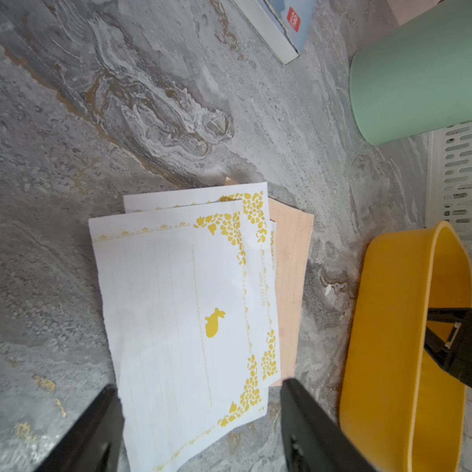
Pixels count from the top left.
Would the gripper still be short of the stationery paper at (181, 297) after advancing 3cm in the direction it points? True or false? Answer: True
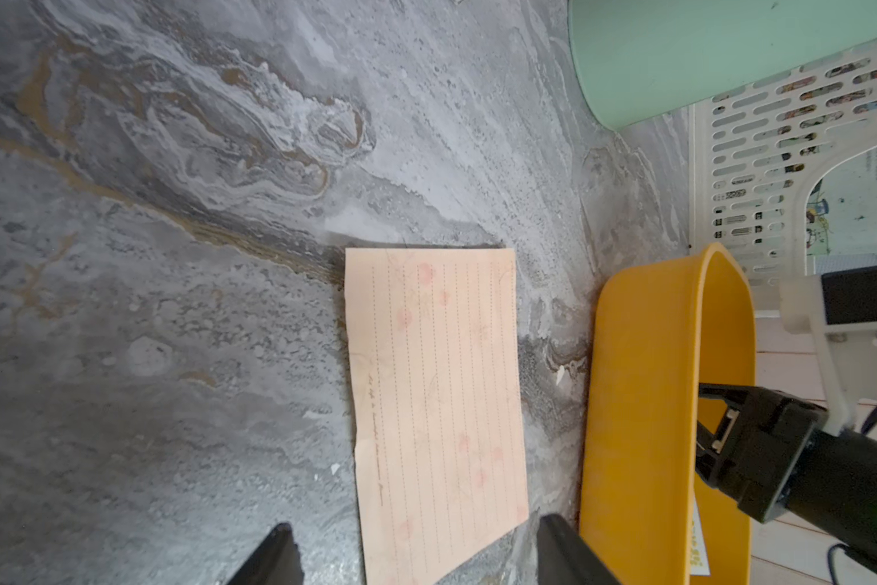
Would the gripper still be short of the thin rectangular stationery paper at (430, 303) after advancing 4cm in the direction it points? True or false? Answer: True
